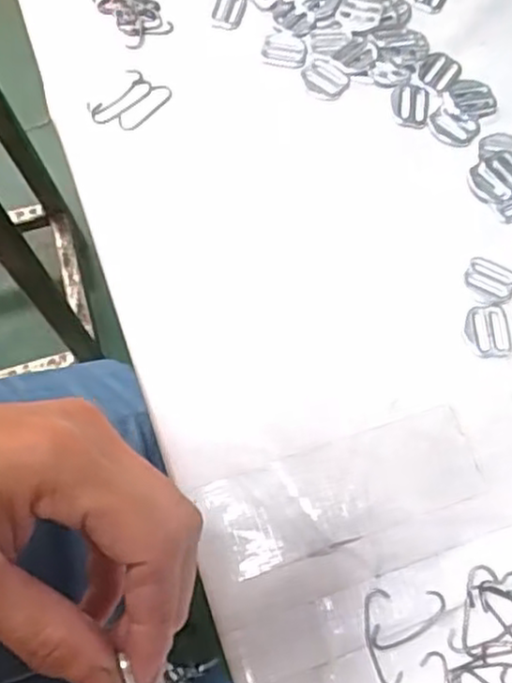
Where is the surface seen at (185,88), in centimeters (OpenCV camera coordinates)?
(-4.2, -15.1, 42.4)

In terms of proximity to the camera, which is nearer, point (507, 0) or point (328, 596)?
point (328, 596)

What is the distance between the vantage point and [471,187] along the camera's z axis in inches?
15.62

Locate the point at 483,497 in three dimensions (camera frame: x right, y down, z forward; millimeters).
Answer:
(107, 74, 326)

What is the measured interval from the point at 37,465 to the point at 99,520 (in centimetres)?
2.2

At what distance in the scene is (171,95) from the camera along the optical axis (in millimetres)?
421

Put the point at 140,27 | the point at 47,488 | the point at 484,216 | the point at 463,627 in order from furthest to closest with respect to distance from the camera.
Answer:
the point at 140,27, the point at 484,216, the point at 463,627, the point at 47,488

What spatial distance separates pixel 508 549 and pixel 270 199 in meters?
0.223

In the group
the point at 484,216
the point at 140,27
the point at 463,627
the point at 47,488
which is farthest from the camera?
the point at 140,27

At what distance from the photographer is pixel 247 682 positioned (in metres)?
0.299

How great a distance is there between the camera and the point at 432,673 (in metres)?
0.298

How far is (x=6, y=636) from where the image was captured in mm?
189

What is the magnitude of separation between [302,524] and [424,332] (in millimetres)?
116

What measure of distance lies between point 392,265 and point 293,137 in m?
0.105

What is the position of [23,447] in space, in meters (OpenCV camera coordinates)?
(-0.063, 0.029, 0.189)

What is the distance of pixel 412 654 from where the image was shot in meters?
0.301

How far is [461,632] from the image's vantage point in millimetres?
304

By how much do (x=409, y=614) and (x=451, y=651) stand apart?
0.023m

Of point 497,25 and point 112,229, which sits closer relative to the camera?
point 112,229

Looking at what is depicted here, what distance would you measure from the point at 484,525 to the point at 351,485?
64 millimetres

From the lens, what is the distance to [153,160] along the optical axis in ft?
1.354

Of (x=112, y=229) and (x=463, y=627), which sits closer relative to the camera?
(x=463, y=627)

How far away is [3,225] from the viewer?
0.702 metres
